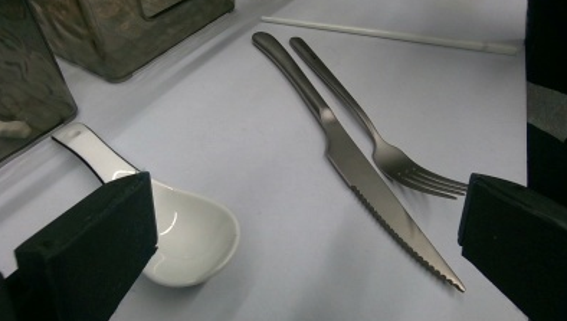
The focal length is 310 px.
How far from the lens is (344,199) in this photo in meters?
0.175

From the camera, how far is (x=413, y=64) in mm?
274

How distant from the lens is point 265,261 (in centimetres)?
14.8

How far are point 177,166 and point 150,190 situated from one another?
101 mm

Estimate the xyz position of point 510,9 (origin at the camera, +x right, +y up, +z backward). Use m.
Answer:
(0.271, 0.181, -0.376)

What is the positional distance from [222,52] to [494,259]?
9.14 inches

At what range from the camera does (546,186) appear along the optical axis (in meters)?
0.284

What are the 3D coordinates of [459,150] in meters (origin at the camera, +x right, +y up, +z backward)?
(0.119, 0.007, -0.211)

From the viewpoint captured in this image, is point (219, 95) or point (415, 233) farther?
point (219, 95)

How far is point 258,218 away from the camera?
16.1 centimetres

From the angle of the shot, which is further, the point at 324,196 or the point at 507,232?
the point at 324,196

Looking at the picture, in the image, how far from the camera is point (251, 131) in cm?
20.0

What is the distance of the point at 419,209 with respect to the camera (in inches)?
6.96

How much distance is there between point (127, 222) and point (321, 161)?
0.134 meters

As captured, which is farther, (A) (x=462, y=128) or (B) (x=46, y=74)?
(A) (x=462, y=128)

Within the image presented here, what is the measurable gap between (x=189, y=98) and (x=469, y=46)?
0.884 feet

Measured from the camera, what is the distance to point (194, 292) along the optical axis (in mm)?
135

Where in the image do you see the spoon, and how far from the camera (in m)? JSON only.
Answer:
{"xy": [183, 233], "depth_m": 0.148}
